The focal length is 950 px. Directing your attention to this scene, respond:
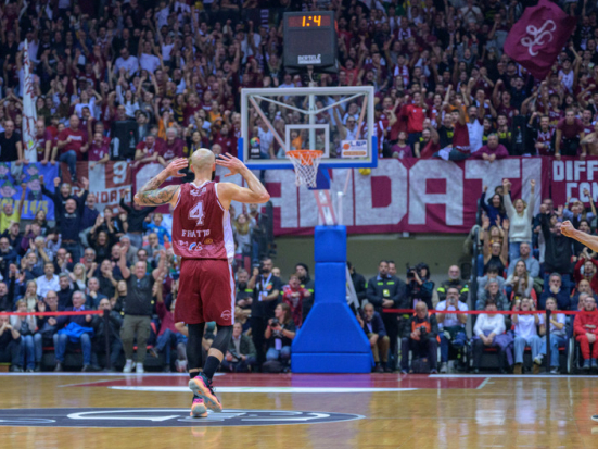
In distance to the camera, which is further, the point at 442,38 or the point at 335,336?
the point at 442,38

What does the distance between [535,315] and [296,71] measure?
5.55m

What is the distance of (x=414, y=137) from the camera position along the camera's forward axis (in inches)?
739

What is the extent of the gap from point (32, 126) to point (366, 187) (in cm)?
732

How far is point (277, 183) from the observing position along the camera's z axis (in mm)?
18635

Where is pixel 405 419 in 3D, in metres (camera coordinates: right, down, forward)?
(0.88, 1.60, 7.85)

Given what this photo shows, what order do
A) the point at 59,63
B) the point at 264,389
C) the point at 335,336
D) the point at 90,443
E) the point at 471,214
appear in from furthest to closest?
1. the point at 59,63
2. the point at 471,214
3. the point at 335,336
4. the point at 264,389
5. the point at 90,443

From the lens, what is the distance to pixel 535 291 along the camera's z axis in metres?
16.3

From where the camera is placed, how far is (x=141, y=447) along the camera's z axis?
6012 mm

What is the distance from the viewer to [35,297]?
16760mm

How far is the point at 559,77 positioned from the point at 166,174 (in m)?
13.5

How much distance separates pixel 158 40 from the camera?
2264 cm

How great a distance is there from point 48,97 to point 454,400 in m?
14.1

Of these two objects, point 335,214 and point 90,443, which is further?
point 335,214

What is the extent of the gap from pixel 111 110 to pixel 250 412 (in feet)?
43.5

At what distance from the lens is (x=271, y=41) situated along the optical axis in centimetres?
2167

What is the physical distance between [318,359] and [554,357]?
12.5 feet

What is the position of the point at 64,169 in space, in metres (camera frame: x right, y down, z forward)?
(-4.72, -1.12, 19.18)

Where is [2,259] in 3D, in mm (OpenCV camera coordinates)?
(-5603, 656, 18023)

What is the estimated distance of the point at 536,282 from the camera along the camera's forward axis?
16.4 m

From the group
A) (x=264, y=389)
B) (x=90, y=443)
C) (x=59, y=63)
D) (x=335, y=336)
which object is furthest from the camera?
(x=59, y=63)

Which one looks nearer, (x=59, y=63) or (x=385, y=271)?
(x=385, y=271)

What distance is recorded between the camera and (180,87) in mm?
20778
